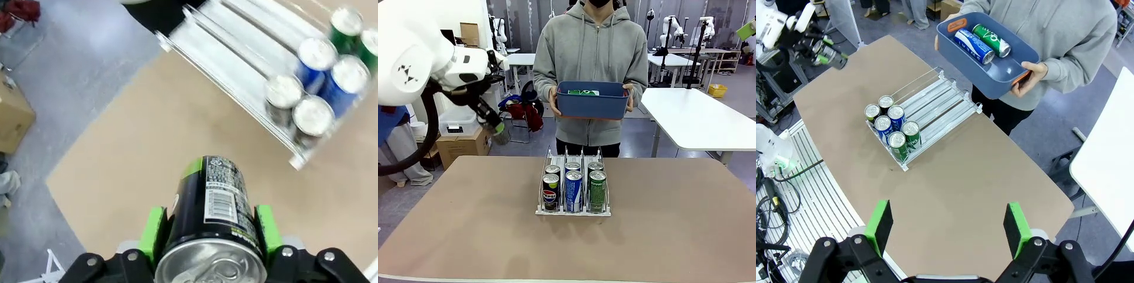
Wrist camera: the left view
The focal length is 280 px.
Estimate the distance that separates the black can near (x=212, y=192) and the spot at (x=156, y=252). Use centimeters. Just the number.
4.3
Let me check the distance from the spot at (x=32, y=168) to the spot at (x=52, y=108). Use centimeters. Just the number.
45.2
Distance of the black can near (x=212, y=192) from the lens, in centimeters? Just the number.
14.1
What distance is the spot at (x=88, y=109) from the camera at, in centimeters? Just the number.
173.3
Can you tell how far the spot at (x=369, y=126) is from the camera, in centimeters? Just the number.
41.3
